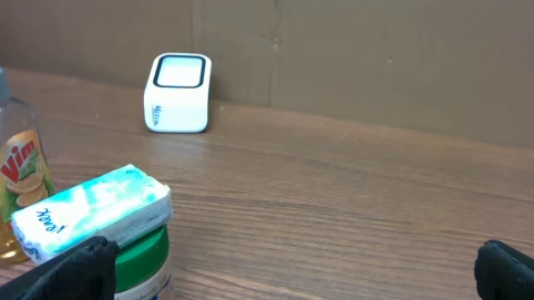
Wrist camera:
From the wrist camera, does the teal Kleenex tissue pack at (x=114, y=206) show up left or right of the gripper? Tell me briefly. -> Left, no doubt.
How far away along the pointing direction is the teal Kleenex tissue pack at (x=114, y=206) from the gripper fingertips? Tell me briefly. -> 0.104 m ahead.
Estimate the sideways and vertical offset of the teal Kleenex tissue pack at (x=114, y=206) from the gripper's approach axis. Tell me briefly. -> The gripper should go 0.116 m left and 0.063 m down.
